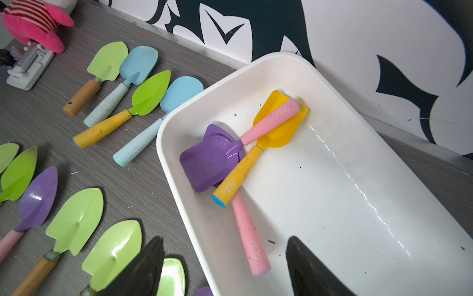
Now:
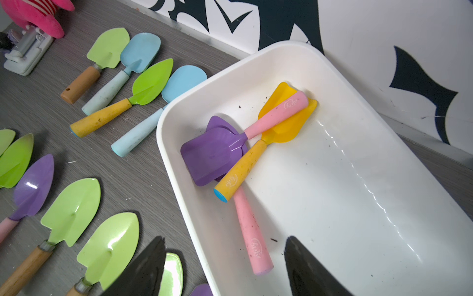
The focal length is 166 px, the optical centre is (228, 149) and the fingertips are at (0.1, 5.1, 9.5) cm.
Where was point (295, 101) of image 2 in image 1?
[287, 108]
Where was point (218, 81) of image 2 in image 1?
[215, 91]
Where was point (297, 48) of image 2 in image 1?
[288, 59]
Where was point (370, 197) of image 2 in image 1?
[361, 198]
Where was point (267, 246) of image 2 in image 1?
[265, 248]
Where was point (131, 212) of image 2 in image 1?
[134, 220]
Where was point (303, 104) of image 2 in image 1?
[295, 111]
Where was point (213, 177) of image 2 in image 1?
[211, 184]
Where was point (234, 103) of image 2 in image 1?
[230, 111]
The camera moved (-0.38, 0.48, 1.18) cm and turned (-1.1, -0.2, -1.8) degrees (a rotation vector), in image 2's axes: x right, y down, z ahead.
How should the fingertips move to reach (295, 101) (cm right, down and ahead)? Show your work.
In image 1: (287, 108)
Lens distortion: small
Without the rotation = (287, 108) rotated by (1.1, 0.2, 1.8) degrees = (289, 106)
Parallax in x = 289 - 295 = -6 px, too small to triangulate
Depth by eye ≈ 23.4 cm
Right of the camera ≈ 9.6 cm
Down from the camera ≈ -6.3 cm
From the fingertips = (right, down, depth) - fingertips = (9.6, -6.3, 23.4) - (0.1, 5.1, 9.5) = (9.5, -11.4, 13.9) cm
Between the fingers? no
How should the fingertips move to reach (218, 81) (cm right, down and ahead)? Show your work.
In image 1: (215, 91)
Lens distortion: small
Without the rotation = (215, 91) rotated by (1.1, 0.2, 1.8) degrees = (217, 87)
Parallax in y = 87 - 81 = 6 px, too small to triangulate
Depth by eye ≈ 23.1 cm
Right of the camera ≈ -1.3 cm
Down from the camera ≈ -8.8 cm
From the fingertips = (right, down, depth) - fingertips = (-1.3, -8.8, 23.1) - (0.1, 5.1, 9.5) = (-1.4, -13.9, 13.6) cm
Between the fingers? no
